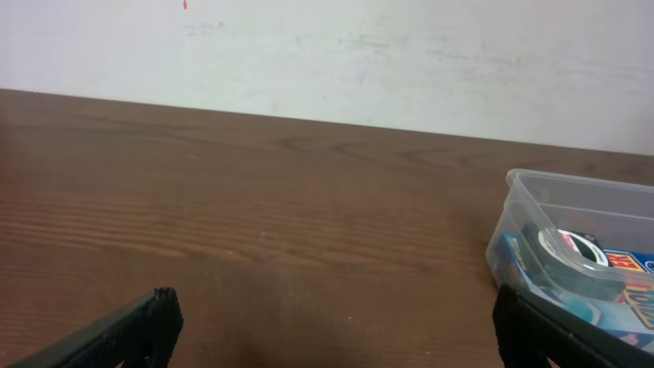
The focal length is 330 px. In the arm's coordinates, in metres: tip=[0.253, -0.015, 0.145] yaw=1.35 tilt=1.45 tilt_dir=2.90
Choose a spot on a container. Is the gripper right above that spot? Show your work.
Container: pixel (570, 249)
Going straight down, the gripper lands: below the picture
Gap right in the picture ~ 0.179 m
Gap up in the picture ~ 0.108 m
Picture right, in the arm's axes = (cos(yaw), sin(yaw)) = (cos(1.35), sin(1.35)) = (0.219, 0.976)
Picture up, in the arm's axes = (-sin(yaw), cos(yaw)) = (-0.976, 0.219)
Move = gap right * picture right + gap up * picture up = 0.179 * (0.219, 0.976) + 0.108 * (-0.976, 0.219) = (-0.066, 0.198) m
New position = tip + move = (0.253, -0.015) + (-0.066, 0.198) = (0.187, 0.183) m
Distance to move = sqrt((-0.066)**2 + 0.198**2) = 0.209 m
Lined up (within 0.02 m)? 0.209 >= 0.02, so no
